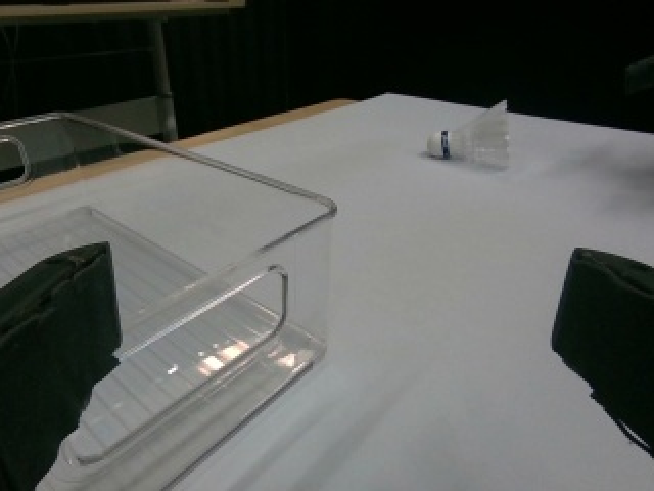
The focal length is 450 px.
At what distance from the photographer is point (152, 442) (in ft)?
0.47

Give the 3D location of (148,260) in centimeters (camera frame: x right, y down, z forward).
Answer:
(-11.7, 1.0, 28.1)

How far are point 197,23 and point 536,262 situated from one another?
1545 mm

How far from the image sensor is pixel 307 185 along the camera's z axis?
0.40 metres

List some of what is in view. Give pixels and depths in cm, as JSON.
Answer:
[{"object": "shuttlecock", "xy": [473, 140], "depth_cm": 46.1}]

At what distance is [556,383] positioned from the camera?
0.21 metres

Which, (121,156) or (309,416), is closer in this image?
(309,416)

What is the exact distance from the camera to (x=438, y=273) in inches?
11.12

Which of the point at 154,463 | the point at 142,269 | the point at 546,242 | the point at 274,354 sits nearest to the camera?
the point at 154,463

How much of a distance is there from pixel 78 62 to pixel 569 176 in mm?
1537

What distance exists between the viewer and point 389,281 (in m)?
0.27

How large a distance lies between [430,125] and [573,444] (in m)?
0.46

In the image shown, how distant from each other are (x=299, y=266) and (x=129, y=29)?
162.1cm

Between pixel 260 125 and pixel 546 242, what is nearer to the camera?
pixel 546 242

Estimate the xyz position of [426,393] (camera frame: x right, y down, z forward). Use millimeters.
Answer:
(43, 65, 199)

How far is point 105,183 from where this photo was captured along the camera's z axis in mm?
311

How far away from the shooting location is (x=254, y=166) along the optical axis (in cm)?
43.6

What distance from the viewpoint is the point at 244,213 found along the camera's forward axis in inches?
8.74
